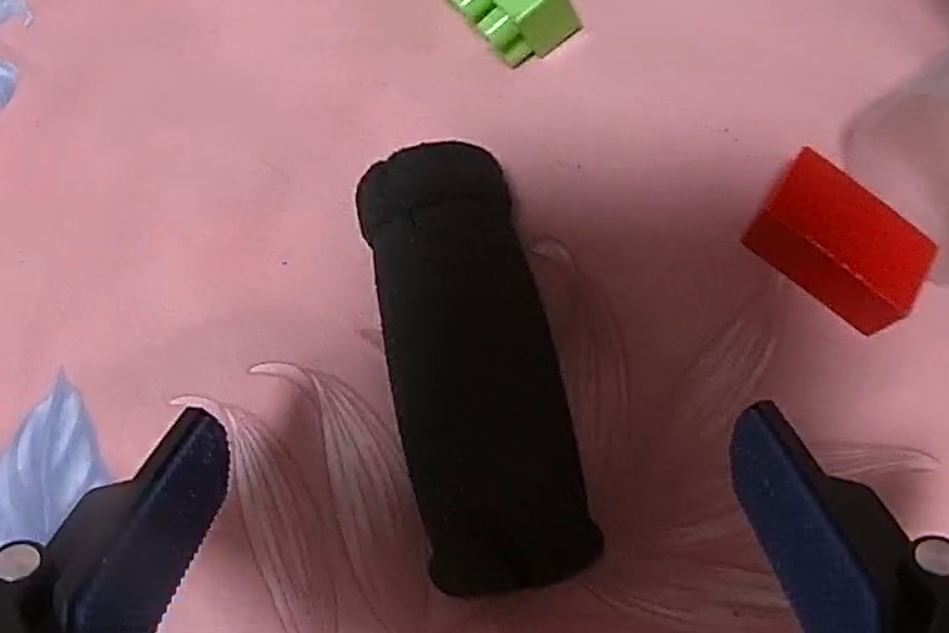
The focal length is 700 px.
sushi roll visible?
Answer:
No.
Is there a black foam roll in view?
Answer:
Yes.
